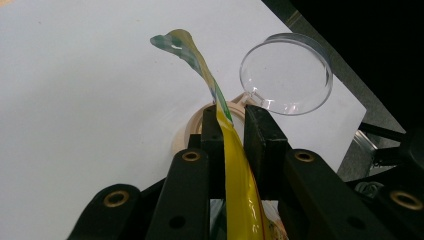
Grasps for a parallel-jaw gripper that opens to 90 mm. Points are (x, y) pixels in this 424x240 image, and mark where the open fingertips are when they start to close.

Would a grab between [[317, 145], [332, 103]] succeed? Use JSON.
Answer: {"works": false, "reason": "misses"}

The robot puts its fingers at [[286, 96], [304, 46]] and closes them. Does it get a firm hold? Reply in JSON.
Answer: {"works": true}

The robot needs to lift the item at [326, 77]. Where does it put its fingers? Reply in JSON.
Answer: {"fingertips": [[250, 41], [326, 107]]}

